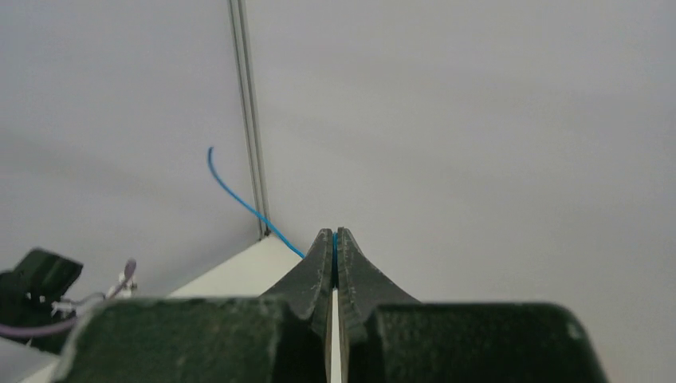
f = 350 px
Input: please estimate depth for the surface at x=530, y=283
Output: 576 millimeters
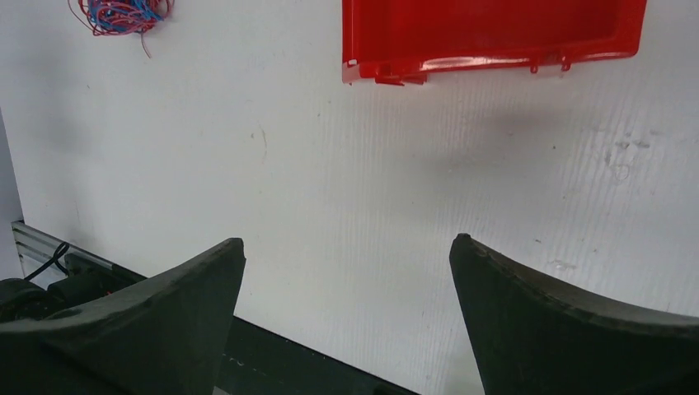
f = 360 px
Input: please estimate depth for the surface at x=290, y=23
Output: 327 millimeters
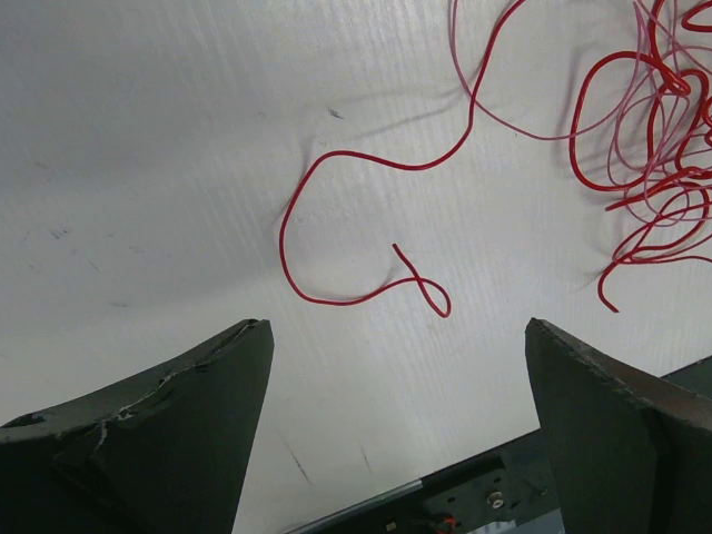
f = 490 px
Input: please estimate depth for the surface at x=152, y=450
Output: 83 millimeters
